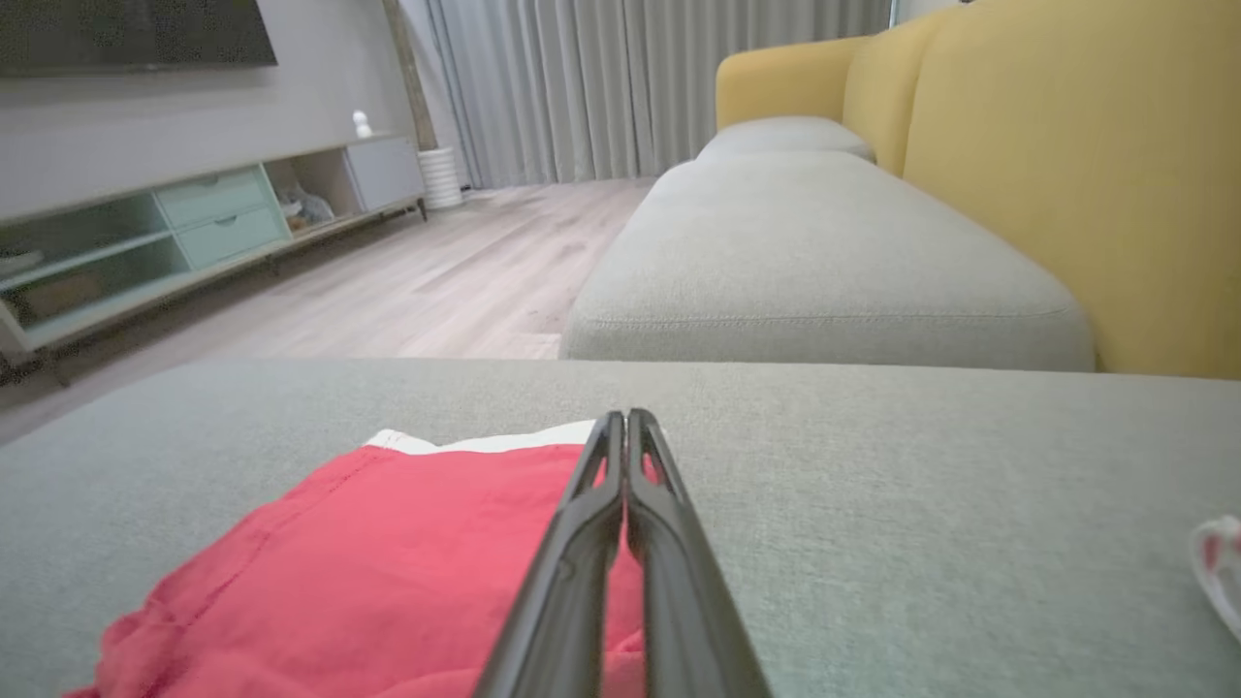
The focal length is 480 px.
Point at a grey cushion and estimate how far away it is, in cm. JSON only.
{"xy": [786, 258], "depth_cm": 54.6}
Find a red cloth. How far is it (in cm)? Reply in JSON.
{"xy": [342, 599], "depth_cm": 14.0}
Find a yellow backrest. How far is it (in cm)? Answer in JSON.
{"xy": [1074, 127], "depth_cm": 53.0}
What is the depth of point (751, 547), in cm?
18.8
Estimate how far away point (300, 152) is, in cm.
213.1
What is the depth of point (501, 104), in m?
3.47
